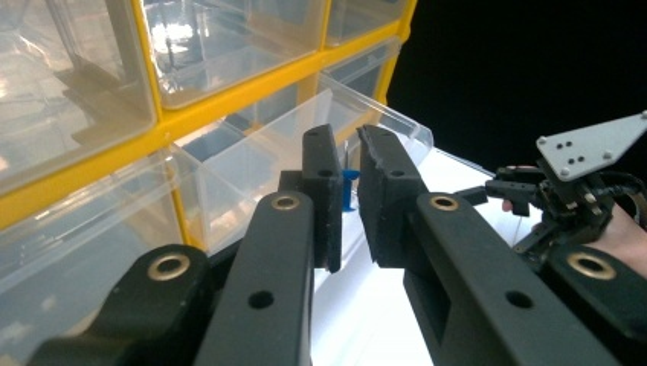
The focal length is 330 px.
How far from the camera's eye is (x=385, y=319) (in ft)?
1.055

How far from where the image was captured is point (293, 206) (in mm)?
77

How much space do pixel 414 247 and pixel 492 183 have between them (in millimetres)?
334

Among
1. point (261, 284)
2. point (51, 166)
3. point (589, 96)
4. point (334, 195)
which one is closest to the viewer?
point (261, 284)

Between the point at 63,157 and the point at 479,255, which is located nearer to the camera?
the point at 479,255

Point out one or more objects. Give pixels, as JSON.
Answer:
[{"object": "pulled-out clear drawer", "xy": [273, 150]}]

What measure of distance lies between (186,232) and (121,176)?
6.6cm

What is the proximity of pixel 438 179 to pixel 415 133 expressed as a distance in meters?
0.317

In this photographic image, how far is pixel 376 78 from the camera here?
1.081 ft

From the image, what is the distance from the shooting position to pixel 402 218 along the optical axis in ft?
0.283

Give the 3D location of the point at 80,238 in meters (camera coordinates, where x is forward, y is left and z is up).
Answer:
(0.136, 0.100, -0.023)

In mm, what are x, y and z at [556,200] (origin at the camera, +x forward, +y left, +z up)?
(318, -225, -17)

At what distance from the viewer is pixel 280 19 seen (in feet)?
0.738

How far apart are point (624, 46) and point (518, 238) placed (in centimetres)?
42.9

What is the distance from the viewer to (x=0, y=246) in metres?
0.114

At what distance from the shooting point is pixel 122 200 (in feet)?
0.479

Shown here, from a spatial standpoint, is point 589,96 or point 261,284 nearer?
point 261,284

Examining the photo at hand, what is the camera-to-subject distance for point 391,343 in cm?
30.5
